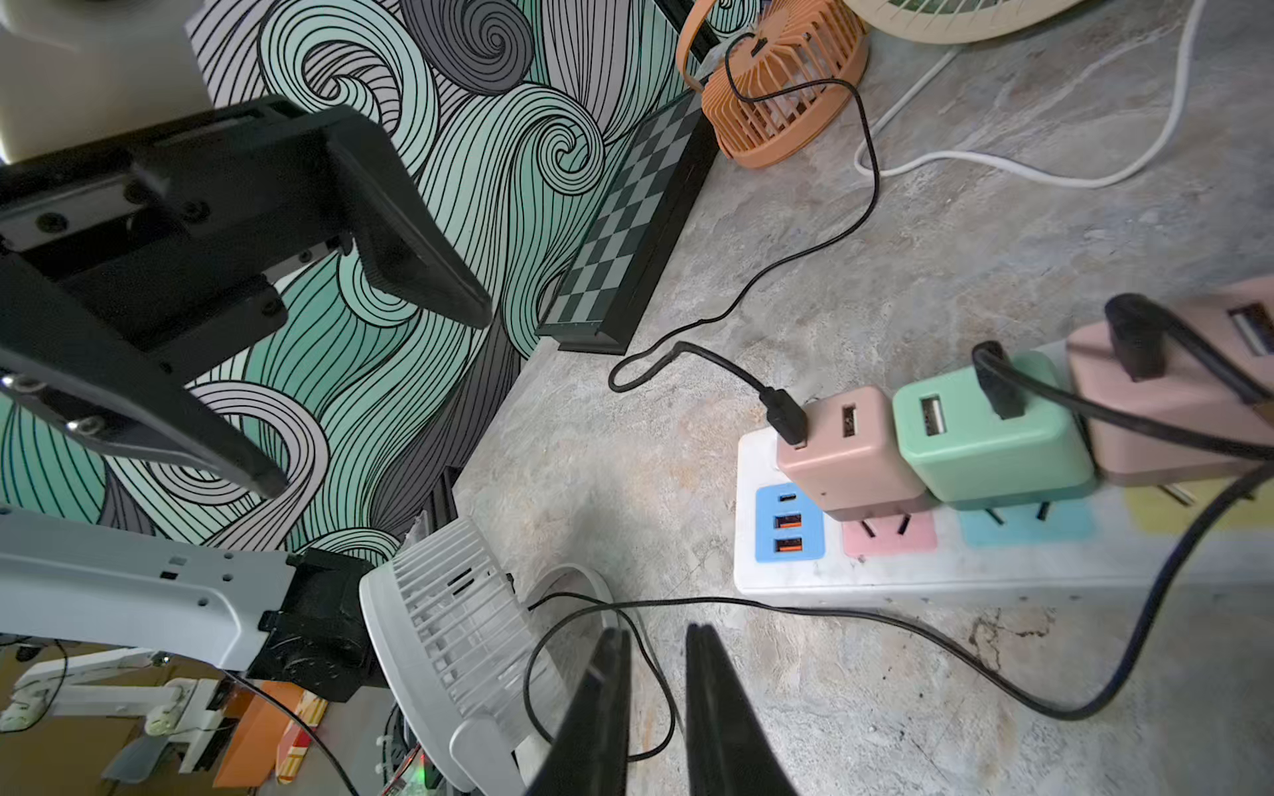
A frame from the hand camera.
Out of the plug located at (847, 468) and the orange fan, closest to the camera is the plug.
